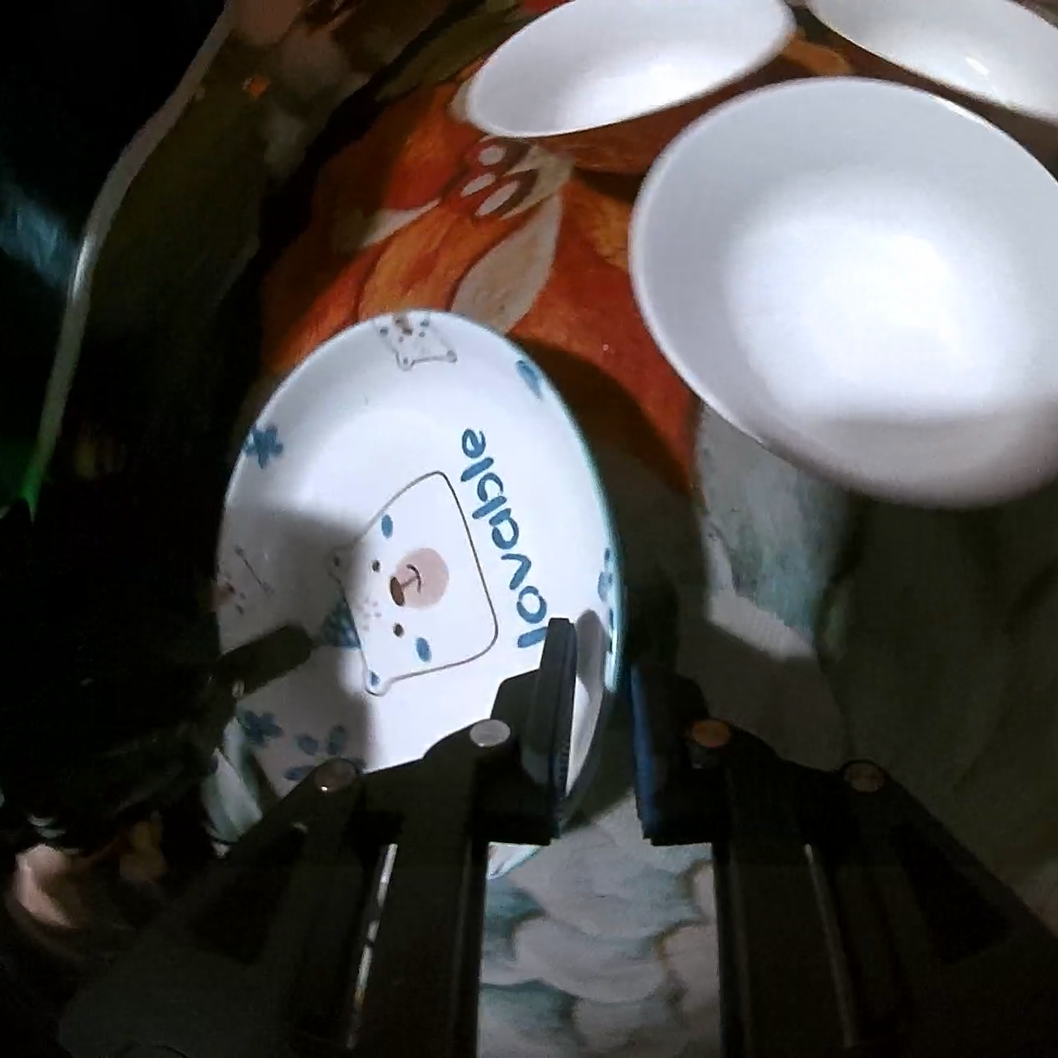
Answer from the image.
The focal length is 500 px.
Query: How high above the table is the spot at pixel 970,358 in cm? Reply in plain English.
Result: The spot at pixel 970,358 is 2.2 cm above the table.
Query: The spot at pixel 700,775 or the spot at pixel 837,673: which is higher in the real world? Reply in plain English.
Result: Of the spot at pixel 700,775 and the spot at pixel 837,673, the spot at pixel 700,775 is higher.
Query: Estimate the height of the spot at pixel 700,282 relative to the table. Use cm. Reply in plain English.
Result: Relative to the table, the height of the spot at pixel 700,282 is 3.4 cm.
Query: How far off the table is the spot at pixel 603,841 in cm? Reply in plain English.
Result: The spot at pixel 603,841 is 0.0 cm above the table.
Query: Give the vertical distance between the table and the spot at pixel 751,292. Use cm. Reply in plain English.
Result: Measured up from the table, the spot at pixel 751,292 is at 2.1 cm.
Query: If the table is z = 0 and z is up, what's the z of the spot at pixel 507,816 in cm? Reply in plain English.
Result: Measured up from the table, the spot at pixel 507,816 is at 7.3 cm.
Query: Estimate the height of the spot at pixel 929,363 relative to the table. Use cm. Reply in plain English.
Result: The spot at pixel 929,363 is 1.8 cm above the table.
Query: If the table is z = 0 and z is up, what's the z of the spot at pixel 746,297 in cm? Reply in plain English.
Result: Relative to the table, the height of the spot at pixel 746,297 is 2.2 cm.
